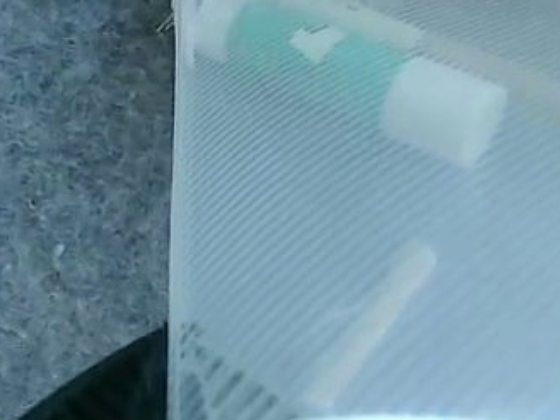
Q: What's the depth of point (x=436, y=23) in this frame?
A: About 26.7 centimeters.
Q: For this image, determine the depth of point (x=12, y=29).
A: About 24.7 centimeters.
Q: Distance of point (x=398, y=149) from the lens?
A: About 25.6 centimeters.
